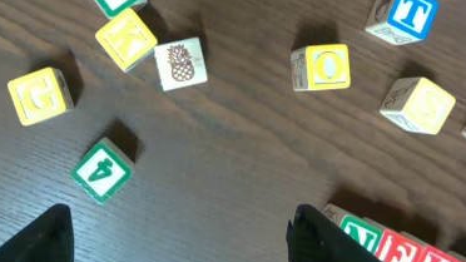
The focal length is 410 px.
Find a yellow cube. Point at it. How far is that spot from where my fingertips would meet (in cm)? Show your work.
Where the fingertips would meet: at (173, 228), depth ≈ 9.5 cm
Yellow cube: at (127, 39), depth ≈ 26.5 cm
Forward = object depth - fingertip depth = 26.5 - 9.5 = 17.0 cm
Right of the fingertips ≈ -3.2 cm
Down from the fingertips ≈ -6.3 cm
Straight-line distance = sqrt(forward^2 + right^2 + down^2) = sqrt(17.0^2 + (-3.2)^2 + (-6.3)^2) = 18.4 cm
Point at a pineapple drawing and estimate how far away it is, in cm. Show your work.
Location: (182, 69)
Edge pixels: (175, 45), (185, 80)
Span in the image = sqrt((185 - 175)^2 + (80 - 45)^2) = 36 px
True span ≈ 2.4 cm
Distance = focal length * true span / span in the image = 410 * 2.4 / 36 = 27.3 cm
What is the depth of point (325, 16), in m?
0.306
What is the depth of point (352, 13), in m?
0.308
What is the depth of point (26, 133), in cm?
28.8
